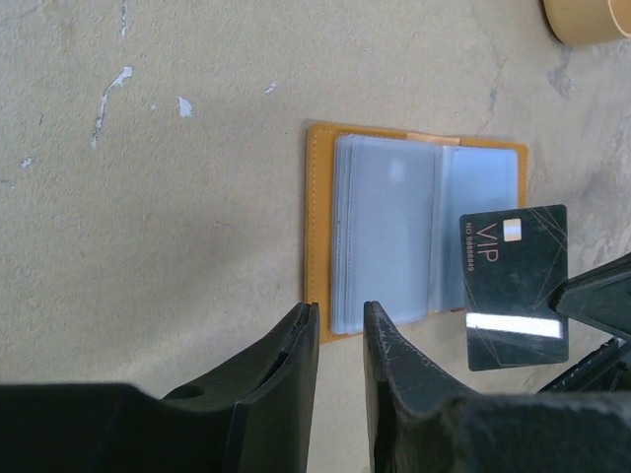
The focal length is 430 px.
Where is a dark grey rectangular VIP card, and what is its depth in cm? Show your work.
Pixel: (514, 240)
Opposite edges: (512, 209), (521, 365)
Size in pixels = sqrt((521 - 512)**2 + (365 - 209)**2) = 156 px
Physical size ~ 8.2 cm
Depth = focal length * physical size / size in pixels = 430 * 8.2 / 156 = 22.6 cm
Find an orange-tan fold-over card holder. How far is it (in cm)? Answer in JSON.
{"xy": [325, 132], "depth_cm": 19.1}
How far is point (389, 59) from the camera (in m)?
0.212
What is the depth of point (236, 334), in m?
0.182
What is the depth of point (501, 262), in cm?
21.8
